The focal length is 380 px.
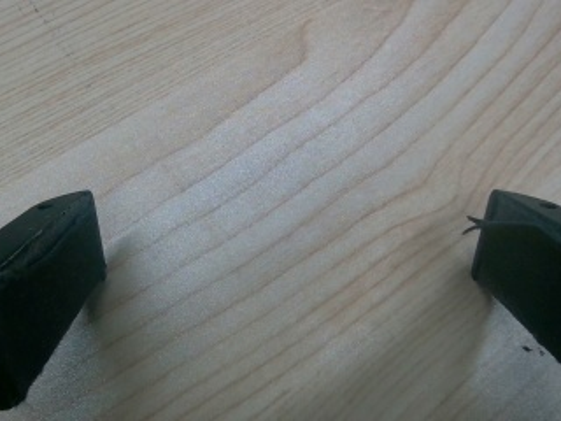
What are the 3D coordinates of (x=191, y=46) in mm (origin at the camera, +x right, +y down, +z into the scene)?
(-29, -54, 123)

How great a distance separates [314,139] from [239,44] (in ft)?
0.139

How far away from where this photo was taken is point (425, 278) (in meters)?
0.102

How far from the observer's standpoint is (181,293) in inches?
3.79

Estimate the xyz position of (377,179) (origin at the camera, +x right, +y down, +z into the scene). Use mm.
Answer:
(28, -9, 110)

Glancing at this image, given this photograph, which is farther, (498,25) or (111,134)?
(498,25)

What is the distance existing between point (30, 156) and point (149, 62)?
4.6 centimetres

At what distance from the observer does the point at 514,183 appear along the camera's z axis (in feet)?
0.368

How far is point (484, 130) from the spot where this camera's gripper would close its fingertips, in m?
0.064

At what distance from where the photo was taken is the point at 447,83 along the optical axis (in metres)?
0.123

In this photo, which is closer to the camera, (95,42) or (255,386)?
(255,386)

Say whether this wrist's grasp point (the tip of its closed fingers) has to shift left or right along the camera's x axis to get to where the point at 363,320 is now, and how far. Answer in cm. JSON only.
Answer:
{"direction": "right", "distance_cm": 1.7}

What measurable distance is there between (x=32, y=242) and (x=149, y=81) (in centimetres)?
7.2

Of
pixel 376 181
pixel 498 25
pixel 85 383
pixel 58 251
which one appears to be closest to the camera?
pixel 58 251

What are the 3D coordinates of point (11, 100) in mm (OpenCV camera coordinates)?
(-83, -34, 112)

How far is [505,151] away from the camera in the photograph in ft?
0.379

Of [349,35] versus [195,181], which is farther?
[349,35]

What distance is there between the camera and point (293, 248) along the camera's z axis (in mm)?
102

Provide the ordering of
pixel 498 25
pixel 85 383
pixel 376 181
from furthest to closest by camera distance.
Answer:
pixel 498 25 → pixel 376 181 → pixel 85 383

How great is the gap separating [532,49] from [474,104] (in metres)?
0.032

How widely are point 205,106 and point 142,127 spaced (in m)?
0.020

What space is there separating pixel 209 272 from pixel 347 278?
36 mm

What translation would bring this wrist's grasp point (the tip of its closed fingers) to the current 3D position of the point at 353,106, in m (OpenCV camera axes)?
(0.019, -0.034, 0.006)

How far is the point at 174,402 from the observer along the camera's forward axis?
0.088 m

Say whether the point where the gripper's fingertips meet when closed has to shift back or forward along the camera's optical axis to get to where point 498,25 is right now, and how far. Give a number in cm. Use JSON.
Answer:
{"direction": "forward", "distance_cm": 2.1}

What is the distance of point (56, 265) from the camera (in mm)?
68

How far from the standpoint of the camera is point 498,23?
133mm
